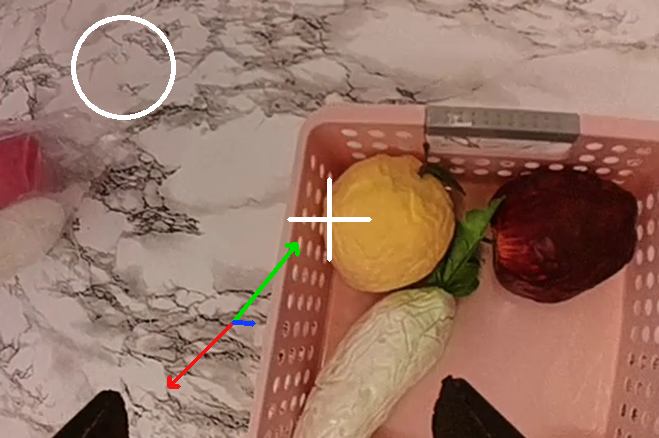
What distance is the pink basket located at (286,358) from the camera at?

23.6 centimeters

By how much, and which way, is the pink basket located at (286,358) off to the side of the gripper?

right by 0.7 centimeters

